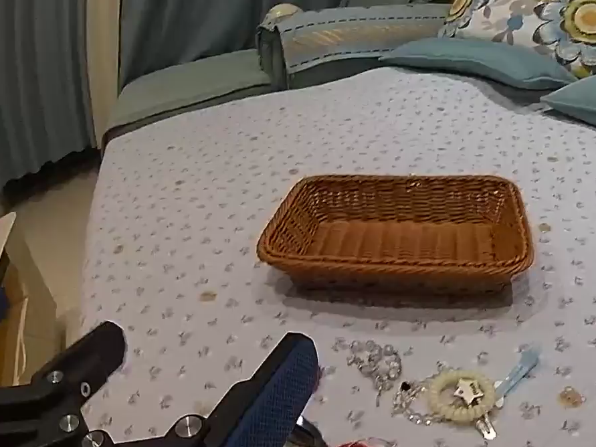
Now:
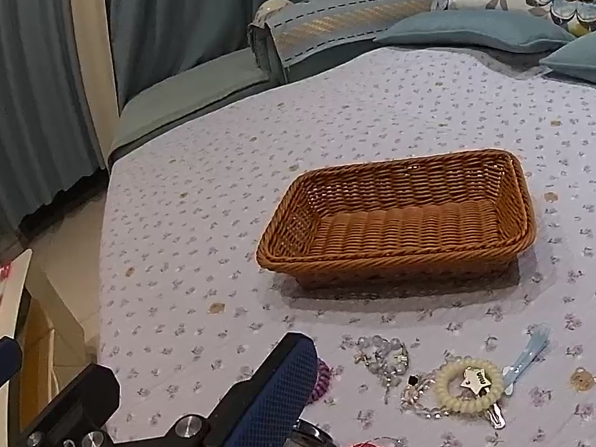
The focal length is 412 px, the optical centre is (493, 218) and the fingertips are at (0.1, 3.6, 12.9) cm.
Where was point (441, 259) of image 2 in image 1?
[440, 273]
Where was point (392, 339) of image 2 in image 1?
[386, 345]
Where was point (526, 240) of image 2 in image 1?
[524, 263]
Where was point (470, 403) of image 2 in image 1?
[462, 411]
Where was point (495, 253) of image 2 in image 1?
[494, 272]
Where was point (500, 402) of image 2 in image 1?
[490, 413]
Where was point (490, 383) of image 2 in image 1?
[482, 394]
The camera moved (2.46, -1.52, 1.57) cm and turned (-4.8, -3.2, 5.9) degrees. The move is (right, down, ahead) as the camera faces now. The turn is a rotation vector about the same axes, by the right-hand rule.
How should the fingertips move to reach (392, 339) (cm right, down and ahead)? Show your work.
Match in image 1: (386, 345)
Lens distortion: small
With the camera's turn undone = (386, 345) rotated by (4.8, 3.2, -5.9) degrees = (424, 316)
Disparity in x = 424 - 392 = 32 px
Pixels from centre = 424 - 493 = -69 px
Depth = (focal length * move right - pixels from centre * move ahead) / disparity = (412 * 2.46 - (-69) * 1.57) / 32 = (1013.52 - (-108.33)) / 32 = 1121.85 / 32 = 35.1 cm
Right of the camera ~ -9.0 cm
Down from the camera ~ 10.8 cm
From the fingertips = (right, down, depth) - fingertips = (-9.0, 10.8, 35.1) - (0.1, 3.6, 12.9) = (-9.1, 7.2, 22.2) cm
Between the fingers? no
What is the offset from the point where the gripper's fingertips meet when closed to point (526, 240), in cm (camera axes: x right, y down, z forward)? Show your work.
Match in image 1: (524, 263)
Lens distortion: small
With the camera's turn undone = (524, 263) rotated by (4.8, 3.2, -5.9) degrees = (550, 224)
Disparity in x = 550 - 526 = 24 px
Pixels from centre = 550 - 493 = 57 px
Depth = (focal length * move right - pixels from centre * move ahead) / disparity = (412 * 2.46 - 57 * 1.57) / 24 = (1013.52 - 89.49) / 24 = 924.03 / 24 = 38.5 cm
Right of the camera = (x - centre x) * depth / focal length = (526 - 493) * 38.5 / 412 = 3.1 cm
Down from the camera = (y - centre y) * depth / focal length = (240 - 218) * 38.5 / 412 = 2.1 cm
From the fingertips = (right, down, depth) - fingertips = (3.1, 2.1, 38.5) - (0.1, 3.6, 12.9) = (3.0, -1.5, 25.6) cm
Between the fingers? no
